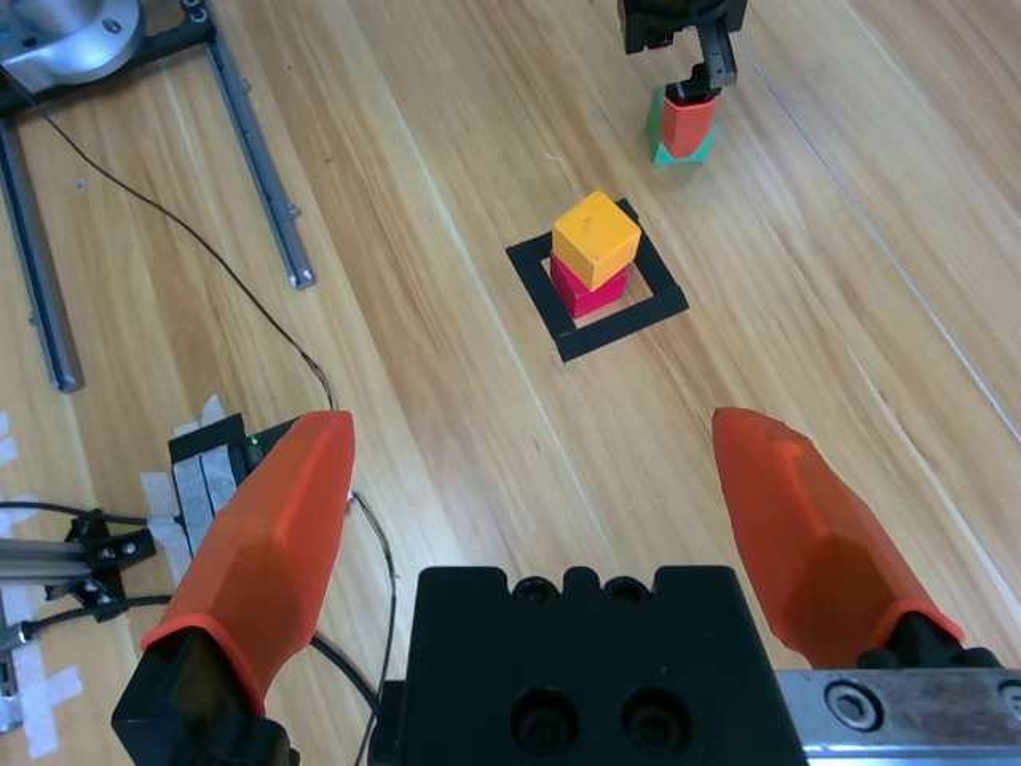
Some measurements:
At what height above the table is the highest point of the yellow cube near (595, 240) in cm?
7.9

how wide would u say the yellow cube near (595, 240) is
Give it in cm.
4.9

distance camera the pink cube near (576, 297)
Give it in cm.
42.7

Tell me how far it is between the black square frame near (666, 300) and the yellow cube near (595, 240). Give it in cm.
9.8

